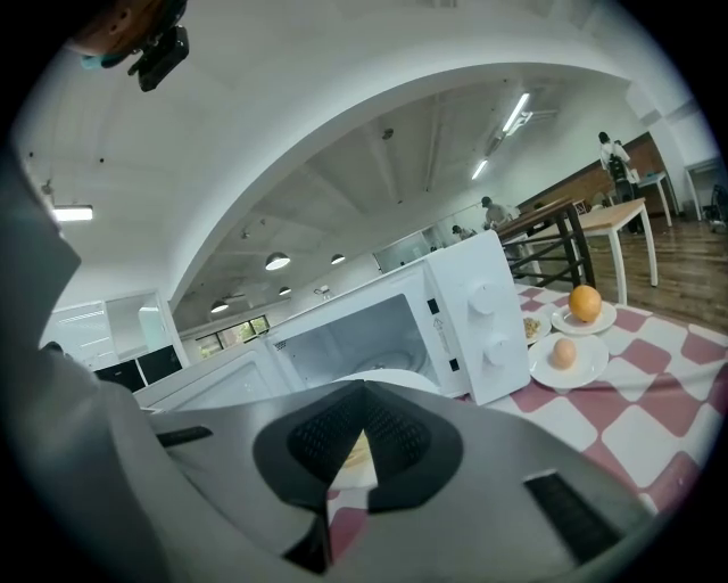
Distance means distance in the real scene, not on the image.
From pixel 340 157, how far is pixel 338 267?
2721 millimetres

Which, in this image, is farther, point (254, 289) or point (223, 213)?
point (254, 289)

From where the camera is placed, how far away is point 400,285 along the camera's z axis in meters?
0.24

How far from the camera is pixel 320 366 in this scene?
457 mm

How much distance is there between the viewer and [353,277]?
4514 millimetres

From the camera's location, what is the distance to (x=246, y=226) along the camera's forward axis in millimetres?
2677

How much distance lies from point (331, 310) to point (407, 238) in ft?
13.75

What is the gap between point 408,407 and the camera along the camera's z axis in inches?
2.69

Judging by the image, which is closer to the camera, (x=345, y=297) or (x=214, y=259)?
(x=345, y=297)

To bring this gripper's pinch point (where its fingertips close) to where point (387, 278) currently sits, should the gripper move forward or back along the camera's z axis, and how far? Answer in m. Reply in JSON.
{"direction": "forward", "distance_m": 0.137}

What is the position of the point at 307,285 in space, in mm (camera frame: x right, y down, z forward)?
(-1593, -161, 4782)

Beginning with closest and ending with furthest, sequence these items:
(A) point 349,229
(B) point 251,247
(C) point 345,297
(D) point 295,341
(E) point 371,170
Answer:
(C) point 345,297 → (D) point 295,341 → (E) point 371,170 → (B) point 251,247 → (A) point 349,229

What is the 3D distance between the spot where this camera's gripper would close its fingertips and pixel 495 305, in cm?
17.5

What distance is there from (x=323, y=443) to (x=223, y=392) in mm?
253

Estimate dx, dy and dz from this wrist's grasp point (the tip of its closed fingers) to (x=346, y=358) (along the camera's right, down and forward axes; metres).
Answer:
(-0.048, 0.167, 0.432)

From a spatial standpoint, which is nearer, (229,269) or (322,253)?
(229,269)

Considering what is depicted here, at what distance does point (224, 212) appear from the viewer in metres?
1.23

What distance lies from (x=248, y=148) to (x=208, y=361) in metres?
1.75

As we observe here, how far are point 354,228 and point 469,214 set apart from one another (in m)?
2.88

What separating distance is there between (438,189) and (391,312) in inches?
172.87

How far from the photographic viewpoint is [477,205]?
11.224ft

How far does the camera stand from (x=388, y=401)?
3.06 inches

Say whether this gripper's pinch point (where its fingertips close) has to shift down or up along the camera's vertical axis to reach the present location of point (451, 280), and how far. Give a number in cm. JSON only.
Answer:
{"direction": "up", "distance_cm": 6.5}

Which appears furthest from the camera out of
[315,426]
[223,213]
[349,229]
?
[349,229]

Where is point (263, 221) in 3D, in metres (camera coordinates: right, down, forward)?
(-1.846, -1.283, 2.788)

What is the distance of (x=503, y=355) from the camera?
0.17 metres

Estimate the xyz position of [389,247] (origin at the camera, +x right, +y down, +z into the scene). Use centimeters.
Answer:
(66.3, -108.8, 421.8)
